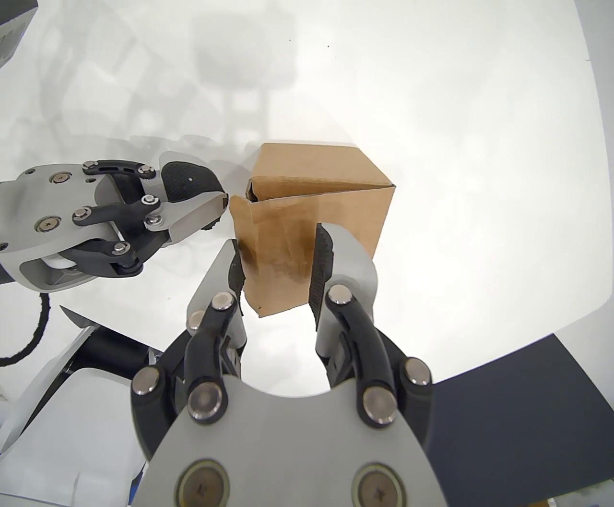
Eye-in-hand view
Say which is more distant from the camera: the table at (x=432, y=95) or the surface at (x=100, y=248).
The table at (x=432, y=95).
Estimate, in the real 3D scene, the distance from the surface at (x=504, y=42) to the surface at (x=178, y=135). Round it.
Approximately 0.26 m.
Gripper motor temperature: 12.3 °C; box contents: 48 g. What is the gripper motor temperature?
The gripper motor temperature is 12.3 °C.
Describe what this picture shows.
Two grey and black robot grippers are positioned around a brown box on a white surface, seen from above.
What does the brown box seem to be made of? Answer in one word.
Cardboard
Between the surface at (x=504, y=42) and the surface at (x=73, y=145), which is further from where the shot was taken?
The surface at (x=73, y=145).
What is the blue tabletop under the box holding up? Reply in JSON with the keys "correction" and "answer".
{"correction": "The tabletop is white, not blue.", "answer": "It is holding up a brown box."}
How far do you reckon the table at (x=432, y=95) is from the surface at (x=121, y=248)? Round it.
Approximately 0.23 m.
